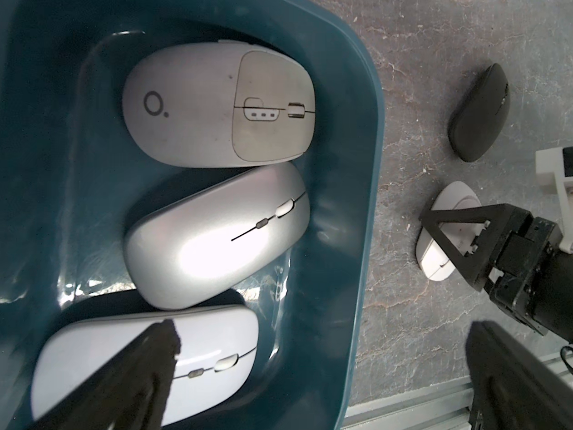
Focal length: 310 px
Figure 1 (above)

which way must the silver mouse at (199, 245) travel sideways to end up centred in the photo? Right.
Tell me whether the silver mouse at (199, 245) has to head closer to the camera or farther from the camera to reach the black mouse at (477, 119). Farther.
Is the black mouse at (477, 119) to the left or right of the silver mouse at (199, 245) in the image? Right.
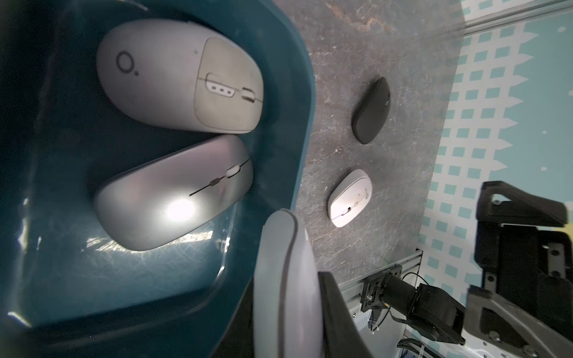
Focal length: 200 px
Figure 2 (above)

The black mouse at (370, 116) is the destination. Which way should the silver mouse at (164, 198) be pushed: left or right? Right.
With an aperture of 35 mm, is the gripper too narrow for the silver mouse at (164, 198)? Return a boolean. True
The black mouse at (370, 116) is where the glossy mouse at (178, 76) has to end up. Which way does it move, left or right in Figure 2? Right.
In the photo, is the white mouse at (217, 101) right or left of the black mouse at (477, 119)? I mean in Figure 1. Left.
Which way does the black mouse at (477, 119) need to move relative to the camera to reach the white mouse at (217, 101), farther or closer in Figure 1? Closer.
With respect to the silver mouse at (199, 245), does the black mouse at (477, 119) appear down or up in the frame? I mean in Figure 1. Up.
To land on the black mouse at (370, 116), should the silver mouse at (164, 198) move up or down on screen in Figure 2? Up.
